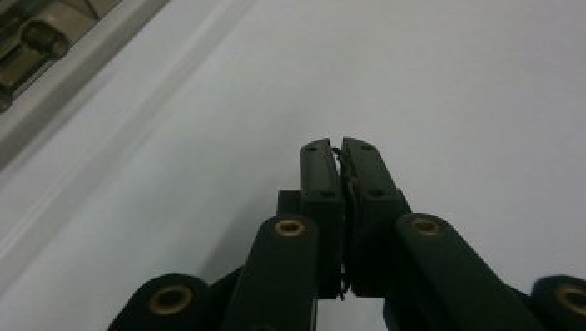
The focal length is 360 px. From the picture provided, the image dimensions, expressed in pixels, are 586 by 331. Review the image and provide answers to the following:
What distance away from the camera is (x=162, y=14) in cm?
18.9

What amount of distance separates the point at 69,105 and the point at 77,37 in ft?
0.135

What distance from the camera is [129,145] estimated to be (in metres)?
0.161

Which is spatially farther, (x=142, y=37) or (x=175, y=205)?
(x=142, y=37)

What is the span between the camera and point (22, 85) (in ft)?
0.391

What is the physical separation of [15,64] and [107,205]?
0.061 meters

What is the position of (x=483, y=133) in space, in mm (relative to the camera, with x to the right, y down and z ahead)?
(90, -15, 167)

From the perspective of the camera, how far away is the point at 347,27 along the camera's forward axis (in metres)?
0.189

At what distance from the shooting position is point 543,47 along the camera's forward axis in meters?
0.188

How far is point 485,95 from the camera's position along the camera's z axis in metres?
0.175

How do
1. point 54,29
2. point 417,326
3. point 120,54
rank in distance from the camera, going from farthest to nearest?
point 120,54, point 54,29, point 417,326

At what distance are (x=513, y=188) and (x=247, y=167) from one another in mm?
118

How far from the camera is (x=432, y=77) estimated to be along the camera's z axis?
0.586ft

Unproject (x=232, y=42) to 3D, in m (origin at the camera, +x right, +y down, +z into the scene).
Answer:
(-0.031, -0.063, 0.183)

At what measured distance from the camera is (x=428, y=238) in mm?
70

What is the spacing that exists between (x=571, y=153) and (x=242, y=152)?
15.3cm

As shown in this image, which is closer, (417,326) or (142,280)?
(417,326)

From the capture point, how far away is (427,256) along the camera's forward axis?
0.064m

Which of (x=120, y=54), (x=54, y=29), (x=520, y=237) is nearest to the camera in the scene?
(x=54, y=29)

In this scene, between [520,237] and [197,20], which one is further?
[197,20]

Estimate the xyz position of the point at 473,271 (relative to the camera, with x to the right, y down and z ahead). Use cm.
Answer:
(3.1, 1.8, 6.0)

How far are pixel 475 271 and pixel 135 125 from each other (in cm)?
15.0

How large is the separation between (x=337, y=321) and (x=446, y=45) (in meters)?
0.147
